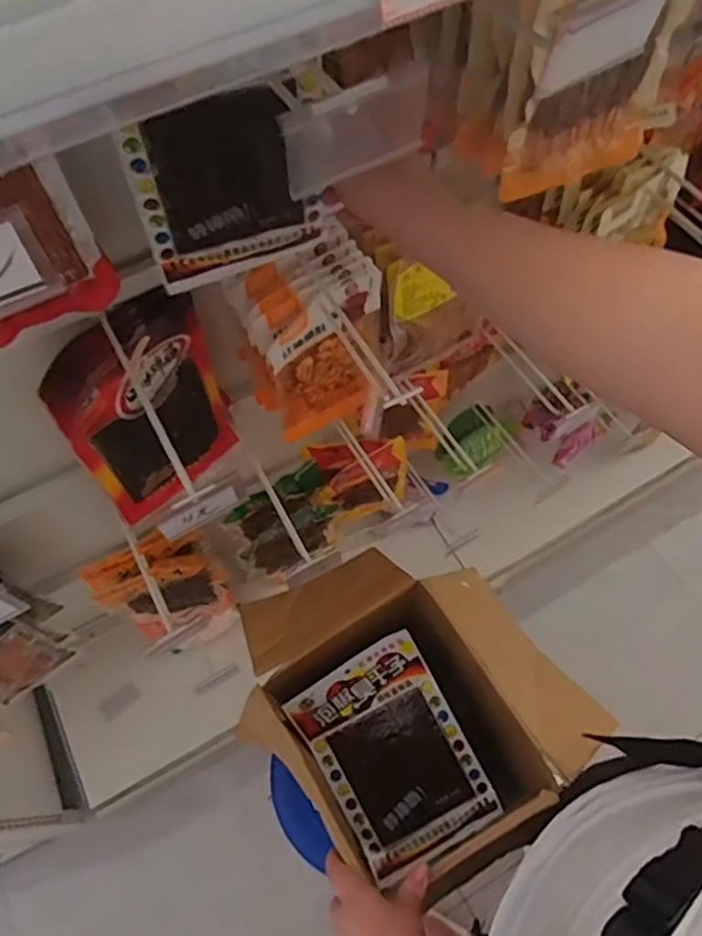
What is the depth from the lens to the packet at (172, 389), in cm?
79.3
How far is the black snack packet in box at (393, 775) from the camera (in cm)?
75.8
